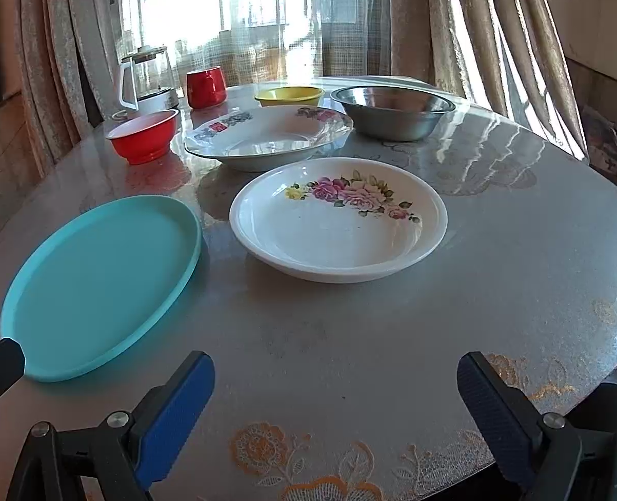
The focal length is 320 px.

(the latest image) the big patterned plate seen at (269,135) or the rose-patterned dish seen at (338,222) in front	The rose-patterned dish.
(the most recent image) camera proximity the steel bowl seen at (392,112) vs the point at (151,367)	The point at (151,367).
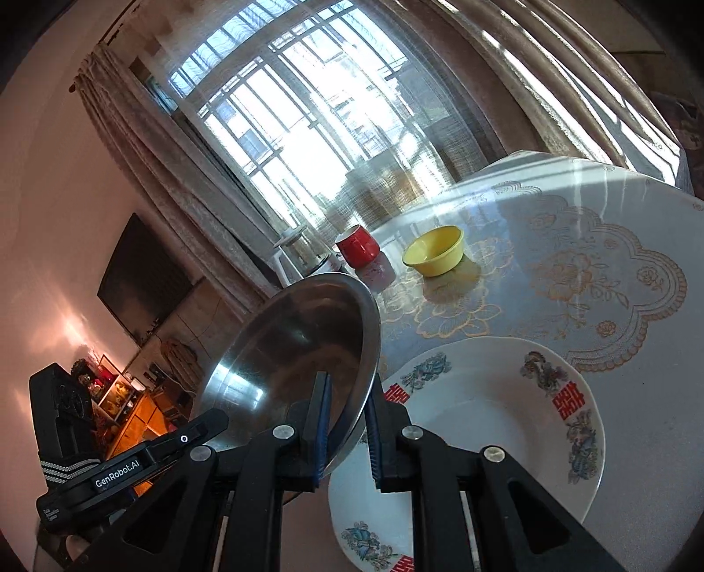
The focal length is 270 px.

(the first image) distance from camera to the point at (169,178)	0.33 m.
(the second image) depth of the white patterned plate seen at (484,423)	0.17 m.
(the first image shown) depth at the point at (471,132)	0.43 m.
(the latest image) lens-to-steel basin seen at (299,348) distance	0.20 m.
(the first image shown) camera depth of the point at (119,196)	0.31 m.
